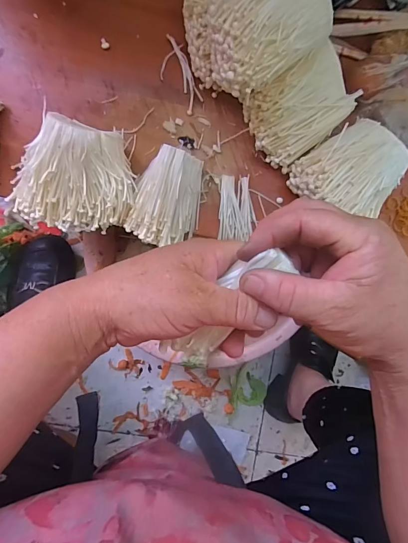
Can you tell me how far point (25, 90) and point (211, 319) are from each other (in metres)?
0.404

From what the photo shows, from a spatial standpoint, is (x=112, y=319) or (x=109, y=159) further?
(x=109, y=159)

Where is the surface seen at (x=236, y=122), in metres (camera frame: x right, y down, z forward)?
(0.042, -0.190, 0.446)

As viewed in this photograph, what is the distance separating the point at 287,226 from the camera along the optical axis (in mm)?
210

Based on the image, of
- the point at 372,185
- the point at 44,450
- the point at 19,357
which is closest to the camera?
the point at 19,357

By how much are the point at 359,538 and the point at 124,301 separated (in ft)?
0.977

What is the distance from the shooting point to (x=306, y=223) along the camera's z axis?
0.208 m

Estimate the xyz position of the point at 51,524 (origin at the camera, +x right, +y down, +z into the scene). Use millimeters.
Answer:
(-84, 139, 191)

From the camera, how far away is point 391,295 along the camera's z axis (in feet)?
0.636

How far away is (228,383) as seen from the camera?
0.729 m

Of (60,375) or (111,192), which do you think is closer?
(60,375)

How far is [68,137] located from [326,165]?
281 mm

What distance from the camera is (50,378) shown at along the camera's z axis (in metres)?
0.212

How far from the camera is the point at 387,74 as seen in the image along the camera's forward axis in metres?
0.411

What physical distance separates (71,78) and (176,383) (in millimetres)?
566

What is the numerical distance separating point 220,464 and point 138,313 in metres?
0.190

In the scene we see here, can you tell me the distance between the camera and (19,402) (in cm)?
20.4

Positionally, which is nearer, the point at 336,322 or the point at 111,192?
the point at 336,322

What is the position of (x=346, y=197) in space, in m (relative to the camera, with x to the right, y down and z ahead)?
(0.162, -0.085, 0.396)

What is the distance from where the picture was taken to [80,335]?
20.8 cm

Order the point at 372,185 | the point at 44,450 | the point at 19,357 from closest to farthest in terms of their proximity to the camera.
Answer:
the point at 19,357
the point at 44,450
the point at 372,185

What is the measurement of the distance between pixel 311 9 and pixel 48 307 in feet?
1.108

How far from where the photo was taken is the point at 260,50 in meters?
0.329
